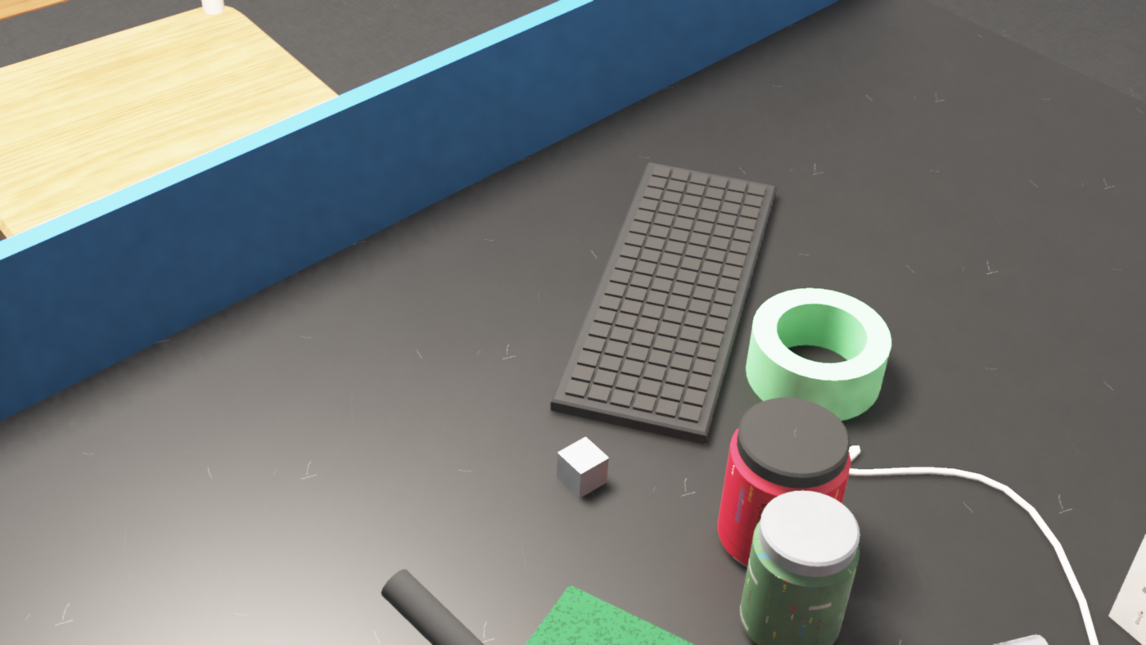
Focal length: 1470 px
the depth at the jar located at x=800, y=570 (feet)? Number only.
3.2
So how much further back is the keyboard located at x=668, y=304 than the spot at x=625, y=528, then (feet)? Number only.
0.6
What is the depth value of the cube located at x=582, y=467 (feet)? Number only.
3.7
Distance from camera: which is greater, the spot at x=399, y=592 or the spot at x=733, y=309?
spot at x=733, y=309
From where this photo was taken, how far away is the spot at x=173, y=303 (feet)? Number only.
4.1
